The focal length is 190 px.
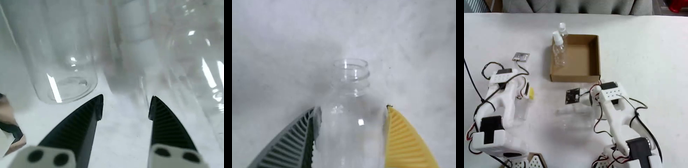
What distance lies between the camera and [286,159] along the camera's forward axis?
0.271ft

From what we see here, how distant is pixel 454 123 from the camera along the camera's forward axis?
0.136 m

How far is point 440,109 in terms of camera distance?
5.18 inches

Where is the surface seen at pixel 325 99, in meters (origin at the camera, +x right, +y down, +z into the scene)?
(-0.012, 0.010, 0.124)

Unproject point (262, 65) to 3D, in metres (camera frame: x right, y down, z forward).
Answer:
(-0.050, -0.012, 0.118)

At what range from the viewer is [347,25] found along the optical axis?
4.39 inches

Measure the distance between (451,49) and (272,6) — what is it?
0.107 m

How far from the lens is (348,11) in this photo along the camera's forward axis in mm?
109

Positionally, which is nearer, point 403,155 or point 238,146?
point 403,155

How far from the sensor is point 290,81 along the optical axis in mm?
122

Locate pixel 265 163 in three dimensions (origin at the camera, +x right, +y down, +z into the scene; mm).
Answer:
(-32, 33, 79)

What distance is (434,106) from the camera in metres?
0.131

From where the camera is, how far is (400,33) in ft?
0.373

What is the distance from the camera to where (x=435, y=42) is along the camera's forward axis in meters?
0.116

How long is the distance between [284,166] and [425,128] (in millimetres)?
100

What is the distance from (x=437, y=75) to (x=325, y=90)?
7.2 cm

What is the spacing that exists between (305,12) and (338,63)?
0.035 m

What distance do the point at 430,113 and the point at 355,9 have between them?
3.34 inches

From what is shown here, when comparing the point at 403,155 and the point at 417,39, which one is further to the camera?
the point at 417,39
